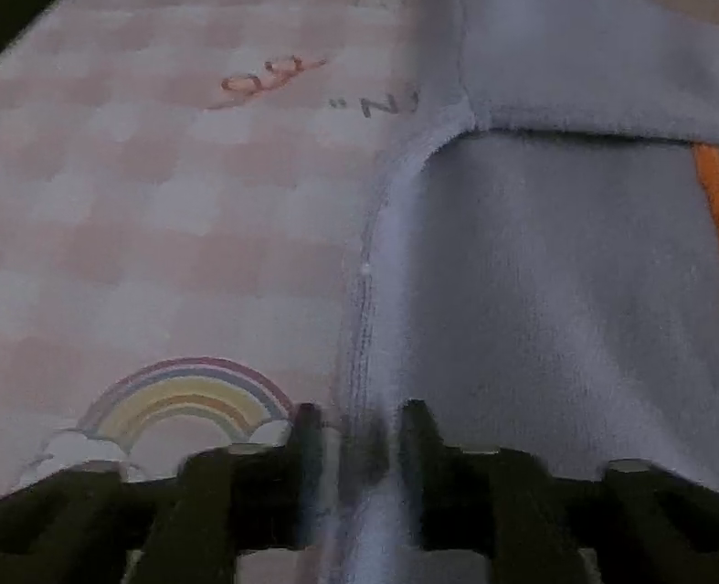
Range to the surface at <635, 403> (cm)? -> Depth: 17.6 cm.
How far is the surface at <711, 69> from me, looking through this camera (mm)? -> 274 mm, roughly.
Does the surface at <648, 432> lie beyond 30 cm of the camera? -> no
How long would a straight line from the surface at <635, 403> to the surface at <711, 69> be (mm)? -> Somewhere around 187 mm.
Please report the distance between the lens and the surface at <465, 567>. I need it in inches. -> Depth: 5.7 in.
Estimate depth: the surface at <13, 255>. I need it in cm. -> Roughly 23.1 cm from the viewpoint.
